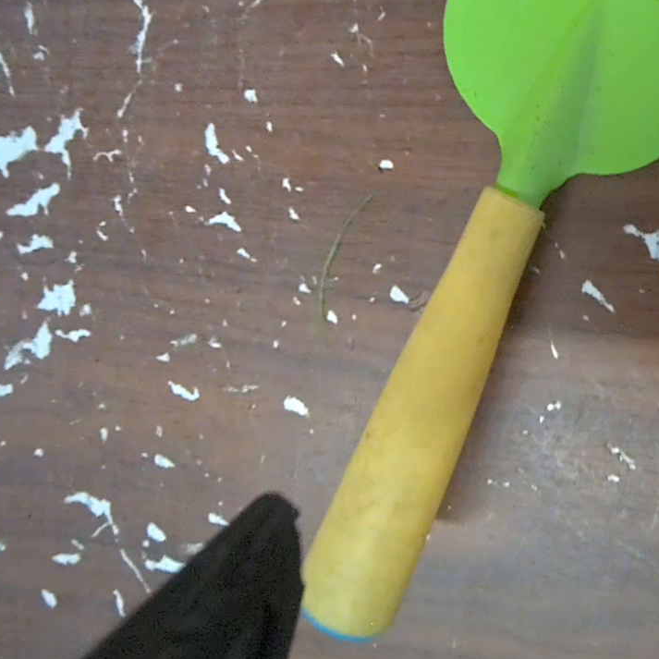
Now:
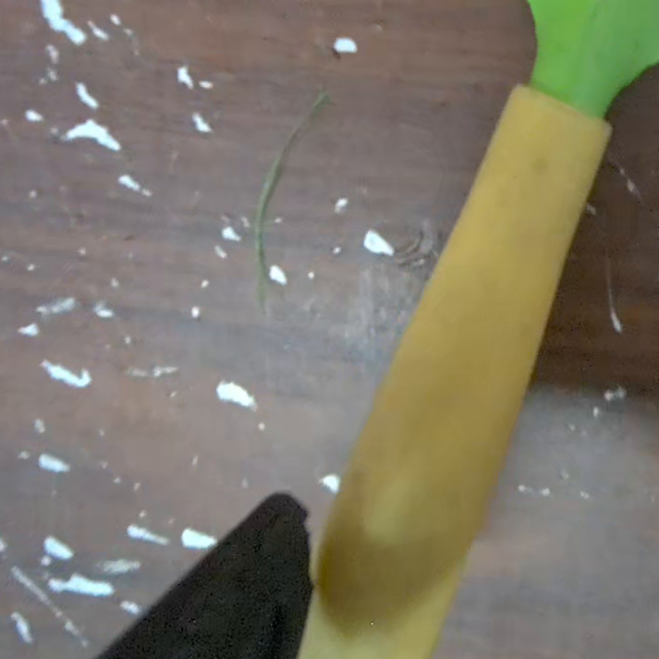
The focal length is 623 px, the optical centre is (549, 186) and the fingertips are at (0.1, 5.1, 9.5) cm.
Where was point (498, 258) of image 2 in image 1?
[464, 297]
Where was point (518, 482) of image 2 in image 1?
[486, 477]
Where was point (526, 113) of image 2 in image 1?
[489, 203]
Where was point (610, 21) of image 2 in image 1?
[543, 149]
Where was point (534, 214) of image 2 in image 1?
[489, 267]
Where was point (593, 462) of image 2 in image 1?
[539, 460]
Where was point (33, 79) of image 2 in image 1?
[193, 185]
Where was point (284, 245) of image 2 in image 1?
[338, 296]
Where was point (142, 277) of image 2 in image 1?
[243, 319]
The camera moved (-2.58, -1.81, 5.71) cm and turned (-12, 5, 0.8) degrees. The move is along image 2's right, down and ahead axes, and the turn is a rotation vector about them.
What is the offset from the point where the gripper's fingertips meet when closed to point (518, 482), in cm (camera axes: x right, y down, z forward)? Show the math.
Match in image 1: (486, 477)
Lens distortion: small
Without the rotation = (486, 477) rotated by (12, -5, -0.8) degrees = (440, 334)
Parallax in y = 334 - 482 = -148 px
Pixels from centre = 334 - 186 = 148 px
Depth = (focal length · move down - pixels from centre · move ahead) / parallax = (623 · (-1.81) - 148 · 5.71) / (-148) = (-1127.63 - 845.08) / (-148) = -1972.71 / (-148) = 13.3 cm
Right of the camera ≈ -0.7 cm
Down from the camera ≈ 6.0 cm
From the fingertips = (right, down, depth) - fingertips = (-0.7, 6.0, 13.3) - (0.1, 5.1, 9.5) = (-0.8, 0.9, 3.8) cm
Is that point where the fingertips would close? no
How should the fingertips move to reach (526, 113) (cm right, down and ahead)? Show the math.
Match in image 1: (489, 203)
Lens distortion: small
Without the rotation = (489, 203) rotated by (12, -5, -0.8) degrees = (431, 72)
Parallax in x = 431 - 526 = -95 px
Pixels from centre = 431 - 549 = -118 px
Depth = (focal length · move right - pixels from centre · move ahead) / parallax = (623 · (-2.58) - (-118) · 5.71) / (-95) = (-1607.34 - (-673.78)) / (-95) = -933.56 / (-95) = 9.8 cm
Right of the camera = (x - centre x) · depth / focal length = (526 - 549) · 9.8 / 623 = -0.4 cm
Down from the camera = (y - centre y) · depth / focal length = (113 - 186) · 9.8 / 623 = -1.1 cm
From the fingertips = (right, down, depth) - fingertips = (-0.4, -1.1, 9.8) - (0.1, 5.1, 9.5) = (-0.5, -6.2, 0.3) cm
Is that point where the fingertips would close? no
